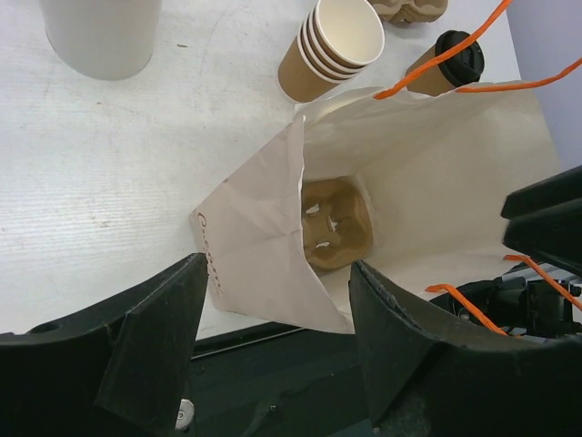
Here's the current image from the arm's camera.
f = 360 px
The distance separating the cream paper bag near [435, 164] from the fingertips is 26 cm.
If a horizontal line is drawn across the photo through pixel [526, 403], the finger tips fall above it.
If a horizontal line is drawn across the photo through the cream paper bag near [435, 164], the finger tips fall below it.
